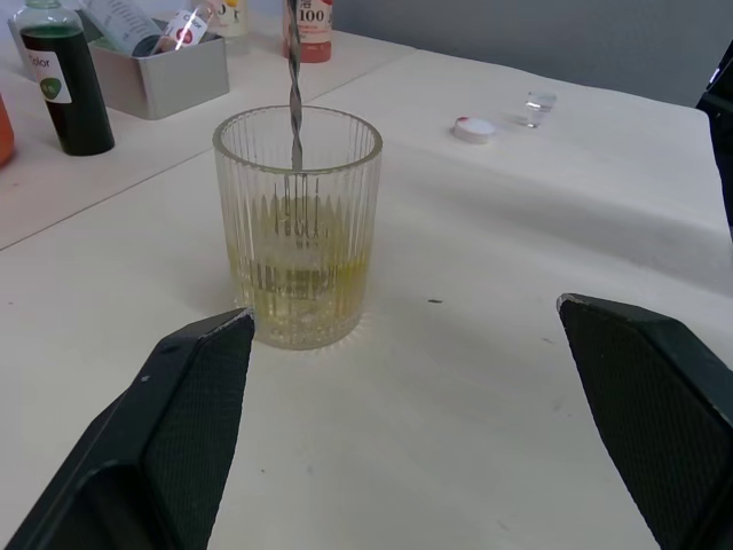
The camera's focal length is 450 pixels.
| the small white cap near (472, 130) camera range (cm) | 43.2 |
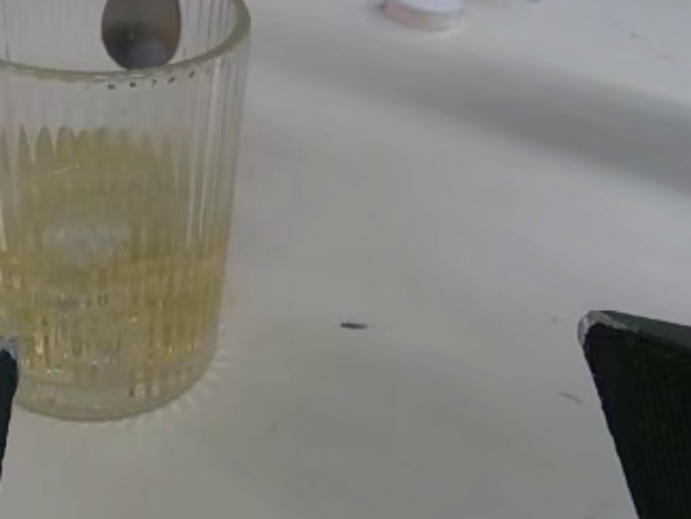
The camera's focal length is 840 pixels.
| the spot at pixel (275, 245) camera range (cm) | 27.7 |
